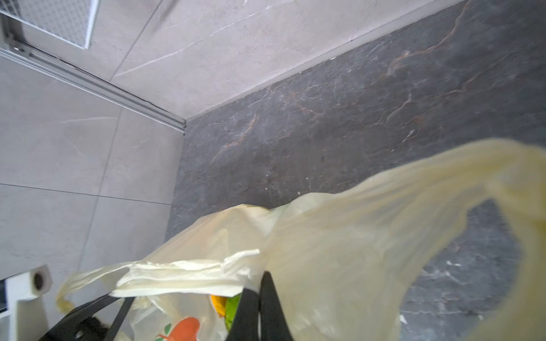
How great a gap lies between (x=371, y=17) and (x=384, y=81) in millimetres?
103

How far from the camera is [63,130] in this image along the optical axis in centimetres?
50.3

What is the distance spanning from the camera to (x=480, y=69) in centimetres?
20.9

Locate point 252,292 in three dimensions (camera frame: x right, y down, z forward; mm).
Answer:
(-4, 45, 76)

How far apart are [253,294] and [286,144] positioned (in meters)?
0.305

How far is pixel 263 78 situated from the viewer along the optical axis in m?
0.443

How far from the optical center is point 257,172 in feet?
1.297

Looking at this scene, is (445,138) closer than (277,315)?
No

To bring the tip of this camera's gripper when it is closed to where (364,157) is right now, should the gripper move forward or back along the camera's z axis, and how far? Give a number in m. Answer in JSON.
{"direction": "forward", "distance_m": 0.172}

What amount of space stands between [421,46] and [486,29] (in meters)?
0.056

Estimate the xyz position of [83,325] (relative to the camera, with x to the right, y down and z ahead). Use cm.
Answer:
(-21.8, 17.9, 23.4)

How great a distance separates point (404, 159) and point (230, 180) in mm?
331

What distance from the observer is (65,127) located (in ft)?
1.664

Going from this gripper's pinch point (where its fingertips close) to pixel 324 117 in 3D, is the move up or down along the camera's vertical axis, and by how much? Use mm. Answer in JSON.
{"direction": "up", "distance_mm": 134}

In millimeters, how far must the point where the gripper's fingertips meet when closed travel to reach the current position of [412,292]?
212

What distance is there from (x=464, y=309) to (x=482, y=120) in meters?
0.178

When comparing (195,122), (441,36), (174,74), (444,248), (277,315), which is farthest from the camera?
(195,122)

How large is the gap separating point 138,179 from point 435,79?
2.441 ft

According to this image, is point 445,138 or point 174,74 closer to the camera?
point 445,138

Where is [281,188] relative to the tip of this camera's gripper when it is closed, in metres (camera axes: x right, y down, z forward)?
(0.036, -0.019, 0.255)

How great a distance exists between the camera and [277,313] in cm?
6.6

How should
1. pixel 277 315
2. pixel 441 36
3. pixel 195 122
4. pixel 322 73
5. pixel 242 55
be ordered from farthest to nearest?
pixel 195 122
pixel 242 55
pixel 322 73
pixel 441 36
pixel 277 315

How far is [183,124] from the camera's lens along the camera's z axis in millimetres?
725

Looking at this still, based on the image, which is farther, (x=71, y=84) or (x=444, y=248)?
(x=71, y=84)

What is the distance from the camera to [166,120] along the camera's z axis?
27.07 inches

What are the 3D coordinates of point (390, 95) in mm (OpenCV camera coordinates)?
(177, -96, 262)

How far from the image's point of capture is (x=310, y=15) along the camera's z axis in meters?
0.306
